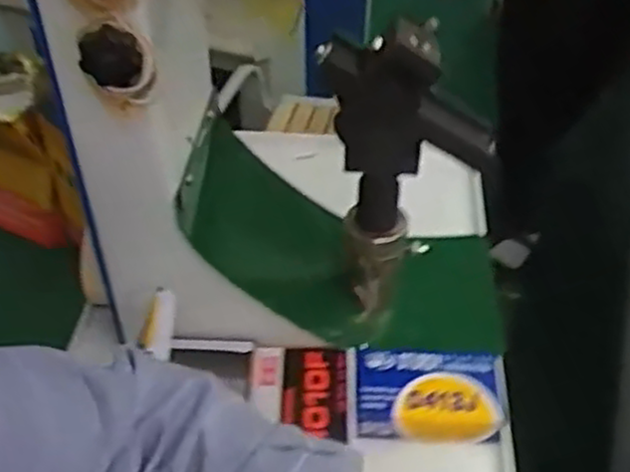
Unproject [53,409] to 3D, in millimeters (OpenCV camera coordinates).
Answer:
(-110, 73, 324)

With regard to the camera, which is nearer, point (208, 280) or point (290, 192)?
point (208, 280)

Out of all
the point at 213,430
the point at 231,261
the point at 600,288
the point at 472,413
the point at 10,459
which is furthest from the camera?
the point at 600,288

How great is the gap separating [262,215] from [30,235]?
100.5 cm

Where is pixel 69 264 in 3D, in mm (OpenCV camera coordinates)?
(-495, 57, 1555)

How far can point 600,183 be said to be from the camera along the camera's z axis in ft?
4.882

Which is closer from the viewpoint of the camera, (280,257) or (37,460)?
(37,460)

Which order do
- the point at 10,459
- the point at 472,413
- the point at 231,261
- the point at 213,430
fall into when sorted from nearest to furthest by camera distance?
the point at 10,459 → the point at 213,430 → the point at 472,413 → the point at 231,261

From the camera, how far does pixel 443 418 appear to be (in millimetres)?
605

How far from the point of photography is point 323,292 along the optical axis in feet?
2.313

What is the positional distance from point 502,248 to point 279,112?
0.547 meters

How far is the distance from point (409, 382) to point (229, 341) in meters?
0.154

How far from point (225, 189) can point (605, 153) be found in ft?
3.333

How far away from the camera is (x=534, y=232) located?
1.543 m

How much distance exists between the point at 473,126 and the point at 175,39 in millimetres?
236

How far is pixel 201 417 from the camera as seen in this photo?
0.359 metres

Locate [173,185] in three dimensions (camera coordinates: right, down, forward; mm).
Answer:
(-100, -36, 547)

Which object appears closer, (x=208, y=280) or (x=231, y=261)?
(x=208, y=280)

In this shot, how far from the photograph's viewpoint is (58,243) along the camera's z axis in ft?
5.053

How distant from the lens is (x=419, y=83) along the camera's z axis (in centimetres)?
54.1

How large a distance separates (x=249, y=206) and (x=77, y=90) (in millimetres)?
241

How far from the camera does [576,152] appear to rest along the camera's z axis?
1.478 m

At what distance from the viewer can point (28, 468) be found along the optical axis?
0.306 m
